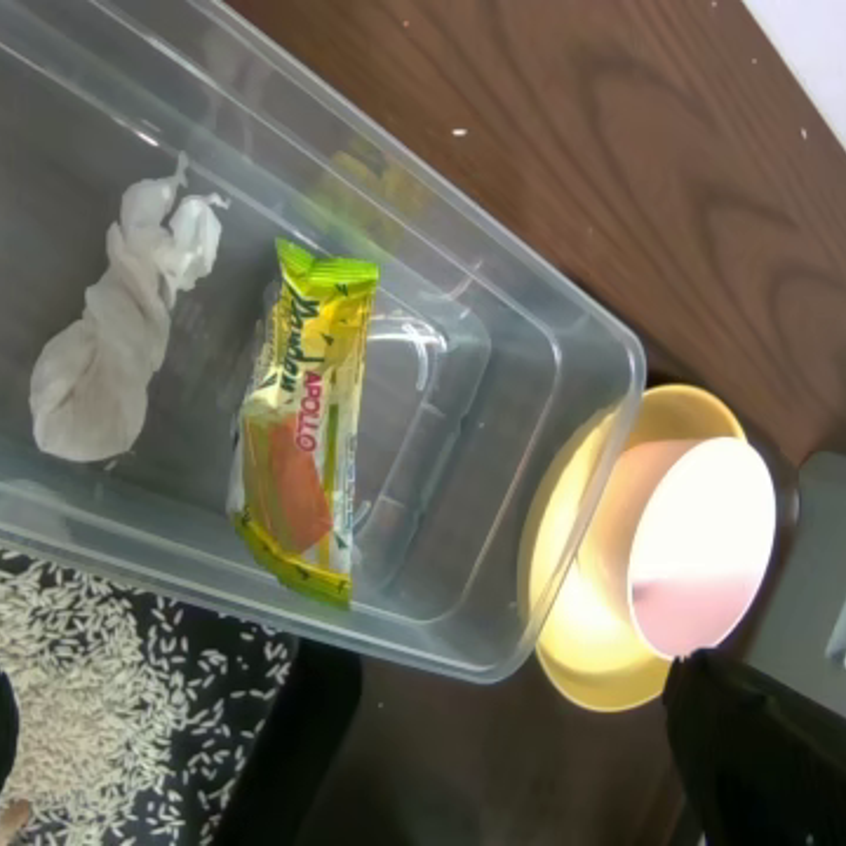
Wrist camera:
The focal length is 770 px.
Align with the green-and-yellow wrapper: left or right?
=> The answer is left.
Could you work out how far sideways the hand needs to shift to line up with the white tissue?
=> From here, 2.9 inches left.
How far ahead of your fingertips is the white tissue, counting only the way the gripper faces?
=> 6.3 inches forward.
The green-and-yellow wrapper: still ahead of the fingertips after they advance 10 inches in the direction they face? True or false?
=> False.
